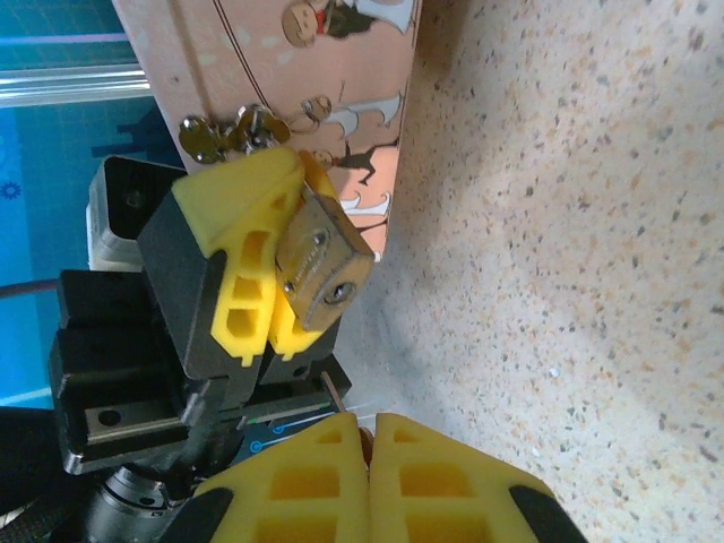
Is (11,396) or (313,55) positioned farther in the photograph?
(11,396)

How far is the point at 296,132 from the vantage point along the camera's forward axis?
0.154 m

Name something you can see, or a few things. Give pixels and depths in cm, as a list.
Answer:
- brass padlock [322,266]: 11.5 cm

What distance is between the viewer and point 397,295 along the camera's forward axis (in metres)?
0.296

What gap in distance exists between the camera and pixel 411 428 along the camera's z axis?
8.3 cm

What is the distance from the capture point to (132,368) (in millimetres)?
141

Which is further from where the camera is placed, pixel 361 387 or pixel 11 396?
pixel 11 396

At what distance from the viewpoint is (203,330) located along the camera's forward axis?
0.405 ft

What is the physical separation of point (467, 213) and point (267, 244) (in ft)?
0.312

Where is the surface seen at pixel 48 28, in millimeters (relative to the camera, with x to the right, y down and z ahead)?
(-477, -374, 664)

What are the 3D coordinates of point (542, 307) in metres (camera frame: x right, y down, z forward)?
(0.062, 0.011, 0.152)

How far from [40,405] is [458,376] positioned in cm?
68.1

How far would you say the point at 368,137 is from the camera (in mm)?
162

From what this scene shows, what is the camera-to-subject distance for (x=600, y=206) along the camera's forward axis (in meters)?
0.120

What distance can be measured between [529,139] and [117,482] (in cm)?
19.7

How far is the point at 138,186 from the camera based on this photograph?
0.629ft

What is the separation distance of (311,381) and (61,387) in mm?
81
